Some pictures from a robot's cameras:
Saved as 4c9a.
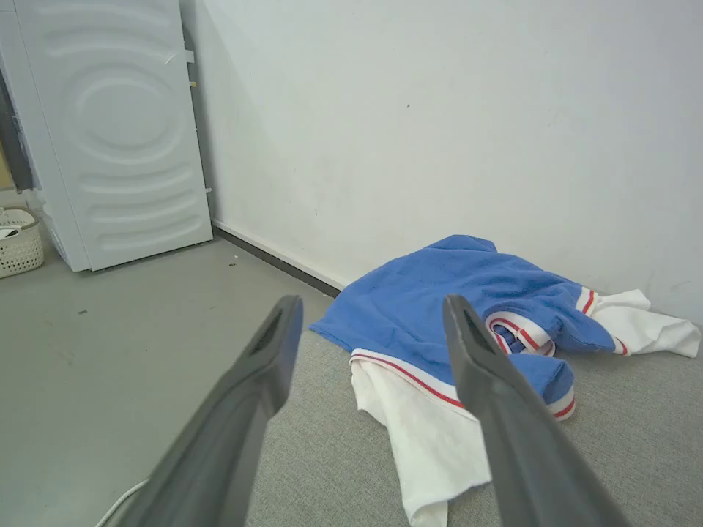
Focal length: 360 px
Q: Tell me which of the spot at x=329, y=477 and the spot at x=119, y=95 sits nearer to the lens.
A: spot at x=329, y=477
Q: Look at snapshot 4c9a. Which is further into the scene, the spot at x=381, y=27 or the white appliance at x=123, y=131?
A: white appliance at x=123, y=131
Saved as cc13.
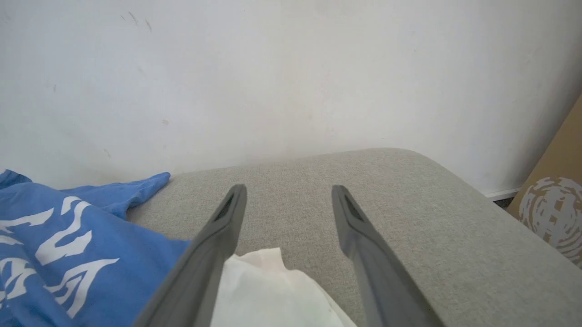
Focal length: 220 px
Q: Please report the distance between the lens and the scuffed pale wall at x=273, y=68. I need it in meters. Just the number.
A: 0.371
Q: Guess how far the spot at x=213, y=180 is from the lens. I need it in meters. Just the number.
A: 0.310
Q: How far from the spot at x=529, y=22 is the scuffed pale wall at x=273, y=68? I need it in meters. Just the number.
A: 0.490
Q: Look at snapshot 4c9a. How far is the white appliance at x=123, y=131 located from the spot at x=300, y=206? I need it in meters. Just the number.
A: 0.607
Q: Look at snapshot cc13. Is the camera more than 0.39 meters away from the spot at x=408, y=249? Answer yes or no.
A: No
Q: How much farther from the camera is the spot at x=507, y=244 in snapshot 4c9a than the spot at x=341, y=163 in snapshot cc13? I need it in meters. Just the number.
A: 0.365
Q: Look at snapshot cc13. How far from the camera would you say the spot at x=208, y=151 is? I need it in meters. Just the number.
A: 0.438
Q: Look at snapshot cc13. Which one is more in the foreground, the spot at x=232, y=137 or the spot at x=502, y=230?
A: spot at x=502, y=230
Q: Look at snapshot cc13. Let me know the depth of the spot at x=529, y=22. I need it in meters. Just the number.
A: 0.388
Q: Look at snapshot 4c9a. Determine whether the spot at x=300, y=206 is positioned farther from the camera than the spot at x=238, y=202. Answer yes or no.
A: No
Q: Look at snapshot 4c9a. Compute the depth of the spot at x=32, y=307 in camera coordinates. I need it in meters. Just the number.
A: 1.157
